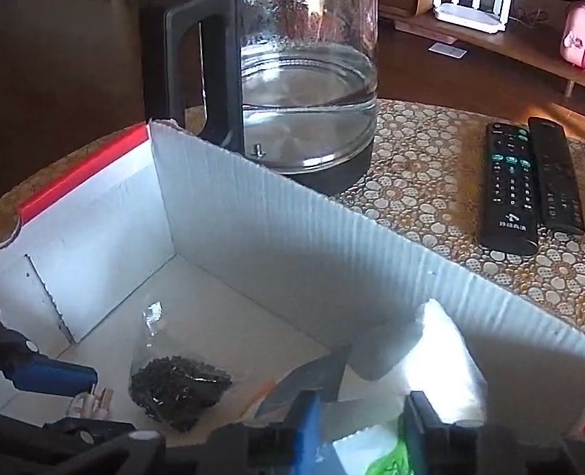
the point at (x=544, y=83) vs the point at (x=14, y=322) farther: point at (x=544, y=83)
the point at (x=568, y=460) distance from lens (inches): 2.9
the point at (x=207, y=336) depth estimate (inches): 12.1
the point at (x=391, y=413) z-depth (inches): 5.0
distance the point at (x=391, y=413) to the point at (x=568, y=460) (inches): 2.3
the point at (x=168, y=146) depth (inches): 11.3
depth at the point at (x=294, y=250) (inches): 10.3
